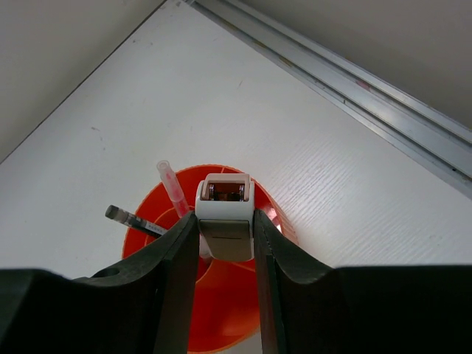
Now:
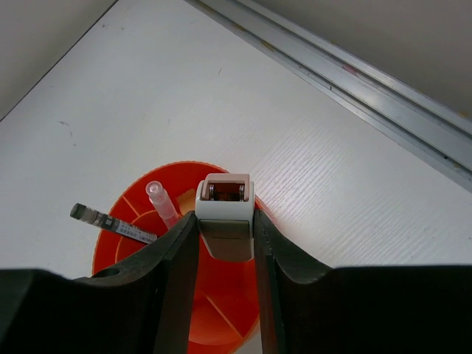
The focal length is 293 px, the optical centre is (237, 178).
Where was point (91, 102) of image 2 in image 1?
[121, 110]
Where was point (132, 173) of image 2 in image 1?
[156, 176]
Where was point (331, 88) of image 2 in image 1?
[345, 102]
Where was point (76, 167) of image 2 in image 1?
[104, 169]
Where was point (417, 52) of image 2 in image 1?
[427, 70]
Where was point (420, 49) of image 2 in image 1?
[430, 66]
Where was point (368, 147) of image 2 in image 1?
[378, 157]
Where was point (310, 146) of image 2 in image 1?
[322, 155]
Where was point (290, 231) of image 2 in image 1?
[301, 235]
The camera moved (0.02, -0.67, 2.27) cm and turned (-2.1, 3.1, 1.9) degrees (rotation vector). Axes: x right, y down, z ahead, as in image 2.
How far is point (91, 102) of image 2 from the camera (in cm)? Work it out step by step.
In image 1: (121, 110)
Lens distortion: small
With the camera's turn undone = (121, 110) rotated by (2.1, -3.1, -1.9) degrees = (99, 101)
Parallax in x = 99 − 91 = 8 px, too small to triangulate
Depth ≈ 43.2 cm
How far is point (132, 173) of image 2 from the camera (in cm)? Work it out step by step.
In image 1: (156, 176)
Lens distortion: small
With the camera's turn undone = (156, 176) rotated by (2.1, -3.1, -1.9) degrees = (138, 168)
Parallax in x = 138 − 132 = 6 px, too small to triangulate
Depth ≈ 36.7 cm
